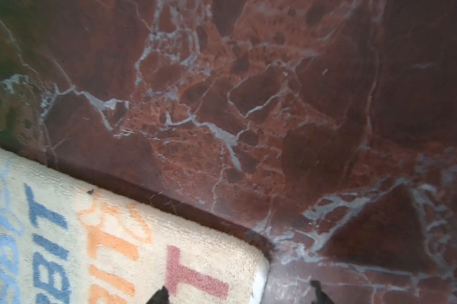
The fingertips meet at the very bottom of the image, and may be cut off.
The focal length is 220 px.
Projected onto the approach axis, the distance from the fingertips to the lettered towel at (79,251) comes to 6 centimeters.
Measured sideways from the fingers, the position of the lettered towel at (79,251) is 11 centimeters to the left.
